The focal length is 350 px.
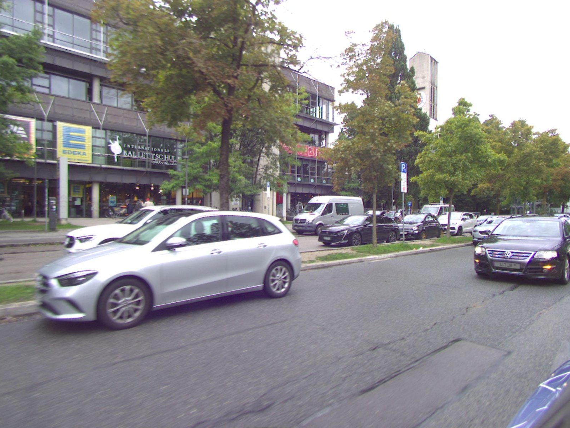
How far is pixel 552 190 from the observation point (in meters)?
35.4

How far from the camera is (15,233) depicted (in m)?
16.3

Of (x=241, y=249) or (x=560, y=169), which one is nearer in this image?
(x=241, y=249)

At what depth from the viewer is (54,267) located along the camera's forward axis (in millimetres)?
4517

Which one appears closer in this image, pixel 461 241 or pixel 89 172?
pixel 461 241

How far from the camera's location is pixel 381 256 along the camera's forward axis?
1241cm

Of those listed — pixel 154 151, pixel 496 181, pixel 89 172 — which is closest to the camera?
pixel 496 181

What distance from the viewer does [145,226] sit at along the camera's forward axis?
6.10 meters

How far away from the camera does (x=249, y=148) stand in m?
29.0

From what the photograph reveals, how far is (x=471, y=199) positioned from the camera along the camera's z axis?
7039 centimetres

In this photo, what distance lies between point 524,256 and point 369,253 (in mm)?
5483

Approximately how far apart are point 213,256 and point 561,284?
7.24 m

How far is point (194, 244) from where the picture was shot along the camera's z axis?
543cm

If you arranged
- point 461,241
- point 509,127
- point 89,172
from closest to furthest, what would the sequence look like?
point 461,241 → point 509,127 → point 89,172

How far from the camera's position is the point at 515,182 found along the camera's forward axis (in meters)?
23.8

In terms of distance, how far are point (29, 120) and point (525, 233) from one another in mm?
30210

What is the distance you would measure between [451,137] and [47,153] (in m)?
27.9

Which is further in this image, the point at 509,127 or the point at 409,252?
the point at 509,127

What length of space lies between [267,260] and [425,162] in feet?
52.8

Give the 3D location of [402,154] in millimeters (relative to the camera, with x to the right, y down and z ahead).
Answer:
(14356, -6950, 43949)

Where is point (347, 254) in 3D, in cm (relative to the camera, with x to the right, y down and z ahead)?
(209, 130, 1194)

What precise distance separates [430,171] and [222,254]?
15.0 m

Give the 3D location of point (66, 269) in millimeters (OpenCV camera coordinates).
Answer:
(-2761, 674, 4346)
